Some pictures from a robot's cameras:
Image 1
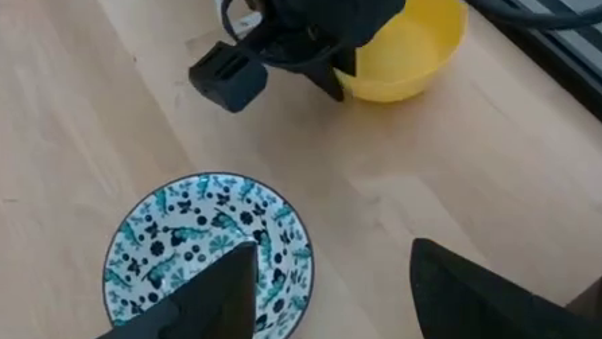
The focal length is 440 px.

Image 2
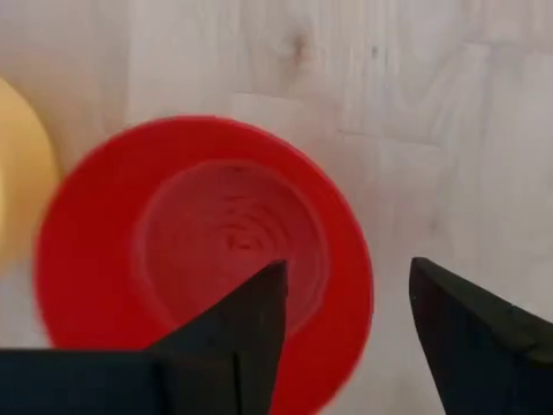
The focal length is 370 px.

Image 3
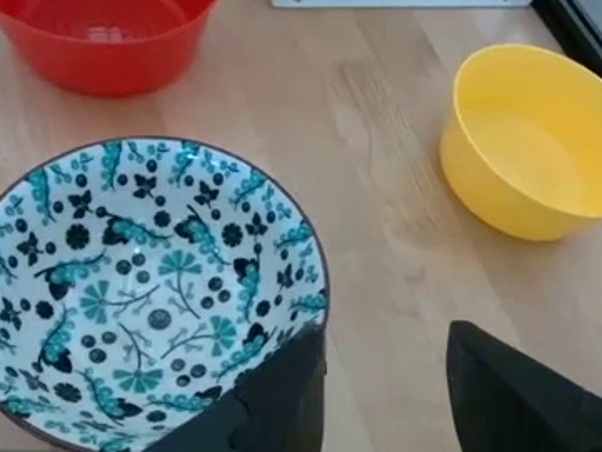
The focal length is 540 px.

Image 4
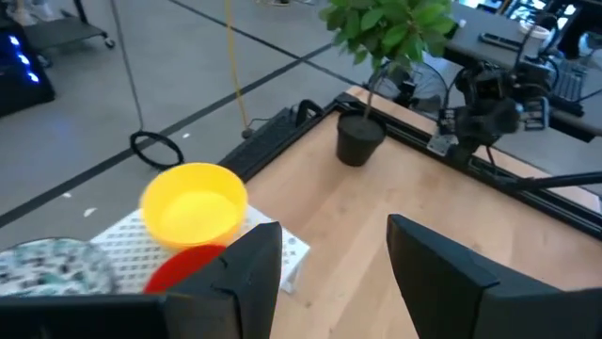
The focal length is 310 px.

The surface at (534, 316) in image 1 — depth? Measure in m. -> Estimated at 0.067 m.
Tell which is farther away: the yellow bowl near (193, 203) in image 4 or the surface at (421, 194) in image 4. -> That's the surface at (421, 194) in image 4.
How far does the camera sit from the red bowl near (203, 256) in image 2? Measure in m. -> Its depth is about 0.176 m.
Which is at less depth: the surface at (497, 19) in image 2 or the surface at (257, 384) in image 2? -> The surface at (257, 384) in image 2 is closer to the camera.
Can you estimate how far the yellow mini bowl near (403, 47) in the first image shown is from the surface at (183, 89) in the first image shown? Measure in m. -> 0.192 m or so.
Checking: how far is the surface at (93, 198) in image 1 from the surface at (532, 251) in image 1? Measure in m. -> About 0.320 m, straight-line.
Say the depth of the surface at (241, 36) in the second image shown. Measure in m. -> The surface at (241, 36) in the second image shown sits about 0.163 m away.
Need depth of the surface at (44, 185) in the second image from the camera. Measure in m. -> Roughly 0.172 m from the viewpoint.
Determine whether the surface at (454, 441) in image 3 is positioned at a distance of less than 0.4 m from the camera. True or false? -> true
